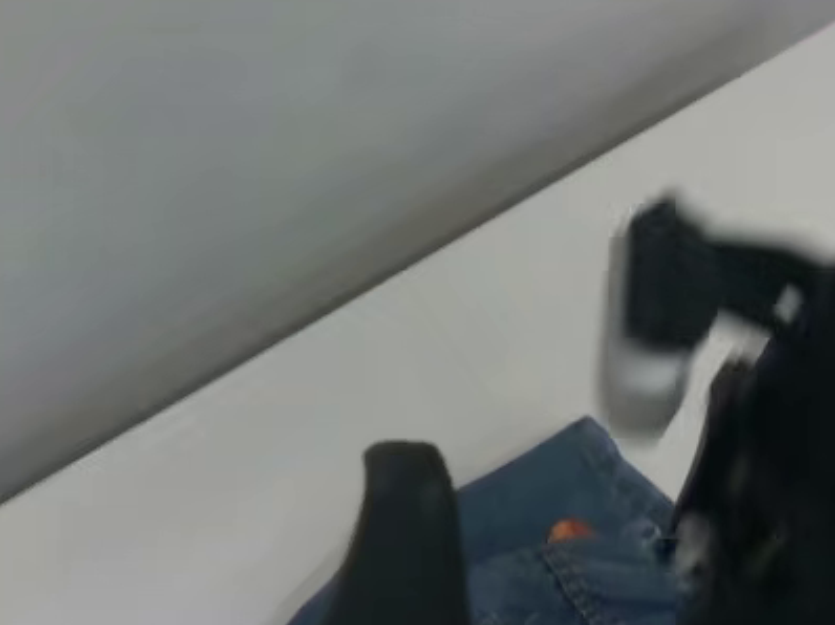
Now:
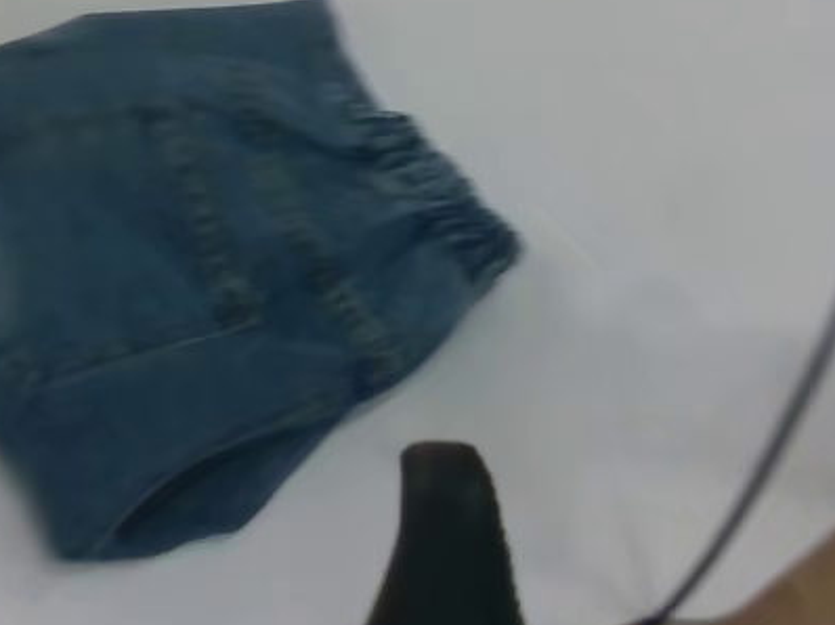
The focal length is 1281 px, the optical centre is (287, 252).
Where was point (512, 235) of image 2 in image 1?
out of view
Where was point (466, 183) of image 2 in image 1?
out of view
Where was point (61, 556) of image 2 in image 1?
out of view
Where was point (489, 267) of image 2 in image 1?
out of view
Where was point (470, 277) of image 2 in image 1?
out of view
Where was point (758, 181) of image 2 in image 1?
out of view
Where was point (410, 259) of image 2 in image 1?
out of view
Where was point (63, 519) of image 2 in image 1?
out of view
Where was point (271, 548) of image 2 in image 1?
out of view
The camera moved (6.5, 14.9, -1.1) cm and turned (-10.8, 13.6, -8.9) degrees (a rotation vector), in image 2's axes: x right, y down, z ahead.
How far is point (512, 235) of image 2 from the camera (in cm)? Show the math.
In image 1: out of view, so can't triangulate
Depth ≈ 64.6 cm
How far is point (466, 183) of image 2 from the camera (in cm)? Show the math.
In image 1: out of view, so can't triangulate
Depth ≈ 65.5 cm
